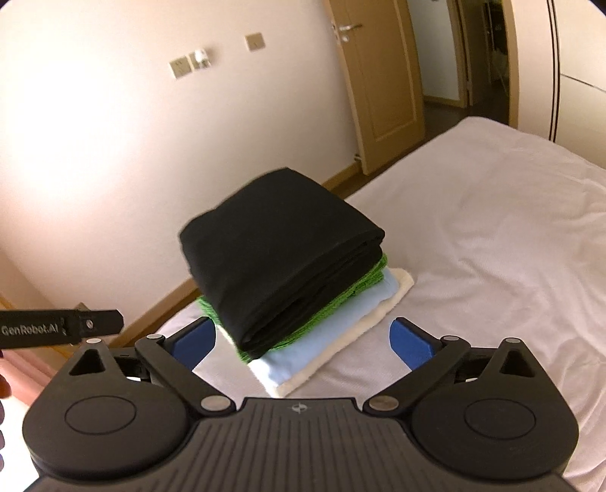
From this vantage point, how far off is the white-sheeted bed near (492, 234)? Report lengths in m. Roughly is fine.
Approx. 0.47 m
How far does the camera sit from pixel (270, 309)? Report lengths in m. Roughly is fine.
Approx. 0.30 m
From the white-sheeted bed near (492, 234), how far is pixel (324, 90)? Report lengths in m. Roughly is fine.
Approx. 1.37 m
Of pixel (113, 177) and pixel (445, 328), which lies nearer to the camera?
Pixel (445, 328)
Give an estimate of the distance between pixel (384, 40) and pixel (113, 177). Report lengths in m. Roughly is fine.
Approx. 1.77 m
